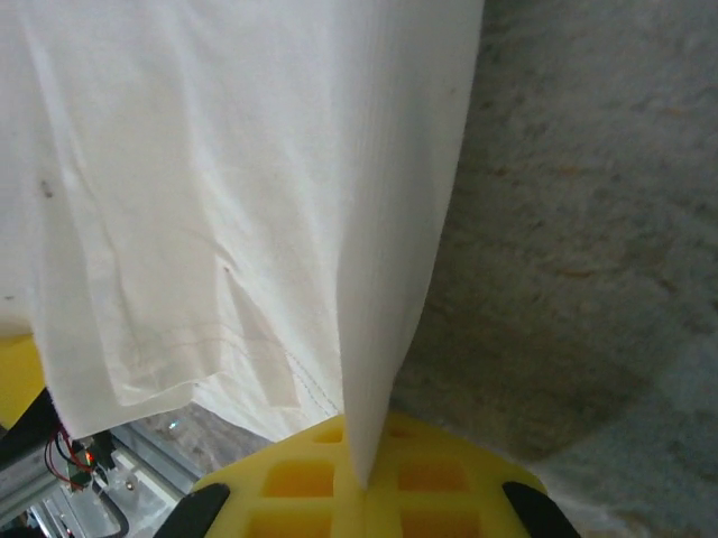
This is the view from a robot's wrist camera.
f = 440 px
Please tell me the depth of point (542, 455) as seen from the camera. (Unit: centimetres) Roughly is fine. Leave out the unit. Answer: 9
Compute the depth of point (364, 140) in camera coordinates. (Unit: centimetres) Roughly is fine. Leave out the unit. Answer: 8
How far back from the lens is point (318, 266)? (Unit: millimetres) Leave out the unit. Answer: 114
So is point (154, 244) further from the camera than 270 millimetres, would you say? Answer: no
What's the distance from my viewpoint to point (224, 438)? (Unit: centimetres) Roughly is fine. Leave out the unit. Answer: 19
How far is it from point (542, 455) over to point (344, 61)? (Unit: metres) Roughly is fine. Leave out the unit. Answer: 0.09
